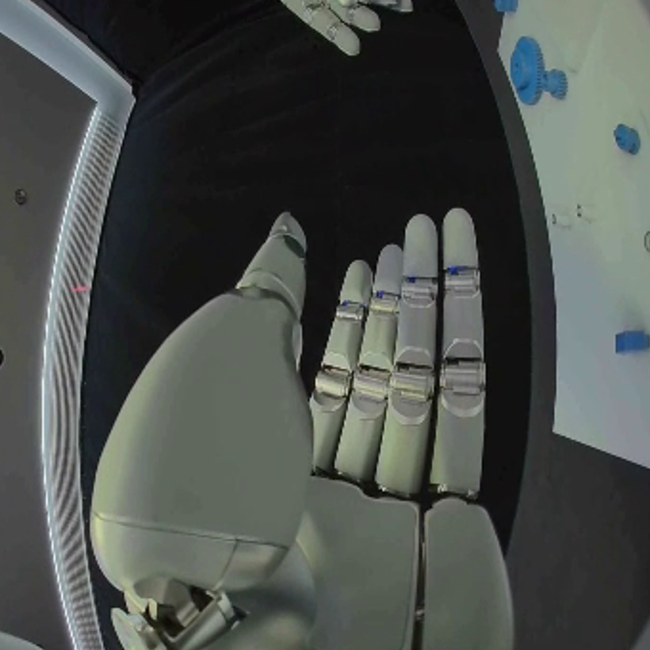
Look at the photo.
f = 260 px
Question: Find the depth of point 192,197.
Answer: 0.778 meters from the camera.

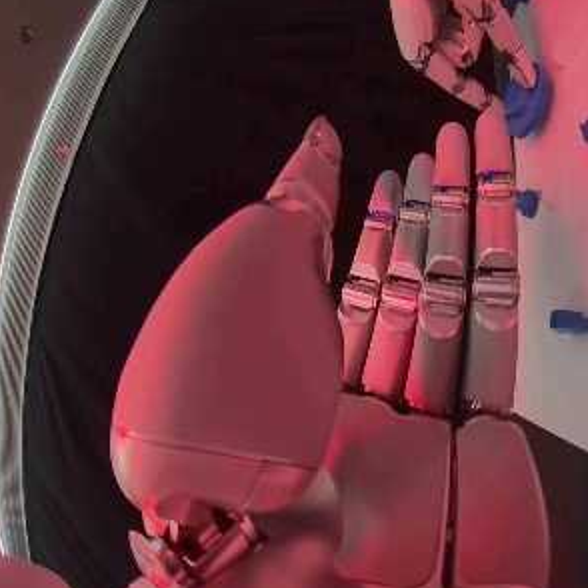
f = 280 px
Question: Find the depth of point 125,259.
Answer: 0.784 meters from the camera.

